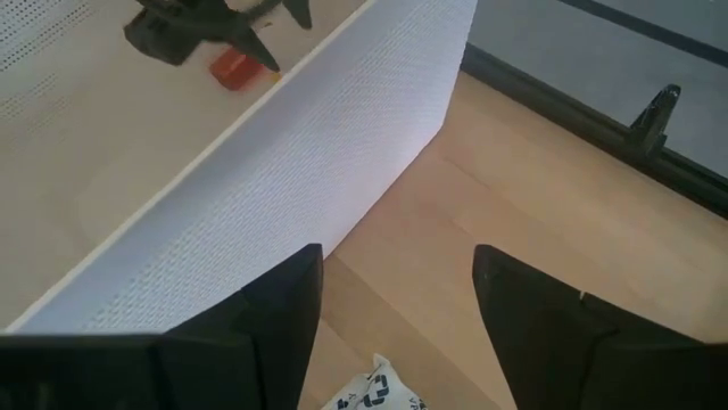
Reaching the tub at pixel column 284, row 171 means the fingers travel 0.05 meters to the left, 0.01 meters up and 0.08 meters forward.
